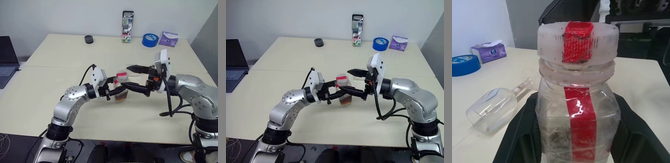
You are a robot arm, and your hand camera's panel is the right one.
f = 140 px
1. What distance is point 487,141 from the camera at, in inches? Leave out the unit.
9.5
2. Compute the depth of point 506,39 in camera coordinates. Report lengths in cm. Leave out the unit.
80.8
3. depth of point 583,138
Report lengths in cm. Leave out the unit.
6.2
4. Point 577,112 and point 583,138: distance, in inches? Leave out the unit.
0.5
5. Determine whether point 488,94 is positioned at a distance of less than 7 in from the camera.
no
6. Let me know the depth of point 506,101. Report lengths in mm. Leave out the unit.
268
